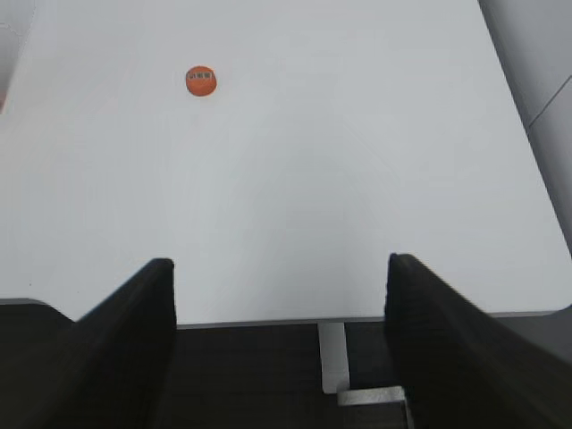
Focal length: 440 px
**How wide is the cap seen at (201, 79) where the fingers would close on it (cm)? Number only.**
3.1

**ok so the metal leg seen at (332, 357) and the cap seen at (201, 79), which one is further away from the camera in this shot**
metal leg

